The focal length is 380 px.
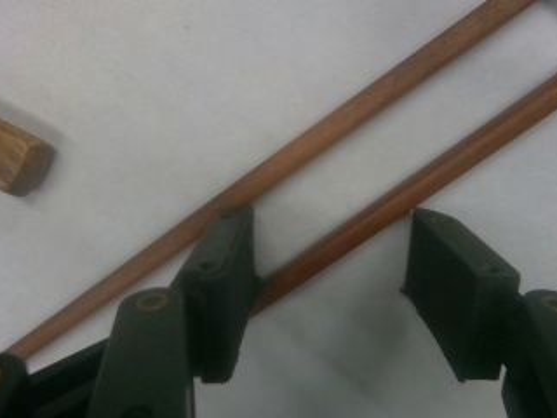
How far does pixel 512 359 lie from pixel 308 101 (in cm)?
7.7

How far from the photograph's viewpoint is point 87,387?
0.193ft

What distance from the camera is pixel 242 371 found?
0.364 ft

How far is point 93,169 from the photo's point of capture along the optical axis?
0.357 feet

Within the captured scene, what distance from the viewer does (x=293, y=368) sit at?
11.0cm

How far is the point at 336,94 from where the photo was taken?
104 mm

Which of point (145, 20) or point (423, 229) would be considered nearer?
point (423, 229)

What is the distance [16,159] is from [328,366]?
100mm

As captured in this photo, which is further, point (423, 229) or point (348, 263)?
point (348, 263)

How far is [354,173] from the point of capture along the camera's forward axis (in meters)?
0.105

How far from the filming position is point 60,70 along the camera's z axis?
0.352 ft

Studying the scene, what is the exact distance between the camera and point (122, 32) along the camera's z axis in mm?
106

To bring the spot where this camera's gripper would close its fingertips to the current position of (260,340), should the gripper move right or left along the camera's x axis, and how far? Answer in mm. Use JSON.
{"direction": "left", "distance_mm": 20}

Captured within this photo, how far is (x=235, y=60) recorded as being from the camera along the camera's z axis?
0.345 feet

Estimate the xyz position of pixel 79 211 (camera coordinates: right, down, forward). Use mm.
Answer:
(-56, 1, 110)

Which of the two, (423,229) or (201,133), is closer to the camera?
(423,229)

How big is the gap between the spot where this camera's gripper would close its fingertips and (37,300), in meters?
0.086

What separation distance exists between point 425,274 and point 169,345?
2.12 inches

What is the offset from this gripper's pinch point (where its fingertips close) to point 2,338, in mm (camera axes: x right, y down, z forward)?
(-94, 31, 1)

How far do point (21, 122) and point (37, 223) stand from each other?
0.094 feet

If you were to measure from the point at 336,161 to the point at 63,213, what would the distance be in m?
0.079

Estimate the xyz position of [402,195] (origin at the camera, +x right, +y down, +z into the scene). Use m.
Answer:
(0.035, -0.004, 0.103)

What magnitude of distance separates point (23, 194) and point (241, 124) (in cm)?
6.1

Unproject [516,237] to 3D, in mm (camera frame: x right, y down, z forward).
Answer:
(68, 8, 104)

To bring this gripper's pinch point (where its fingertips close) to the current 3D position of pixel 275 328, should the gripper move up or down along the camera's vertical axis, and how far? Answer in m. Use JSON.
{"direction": "down", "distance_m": 0.028}
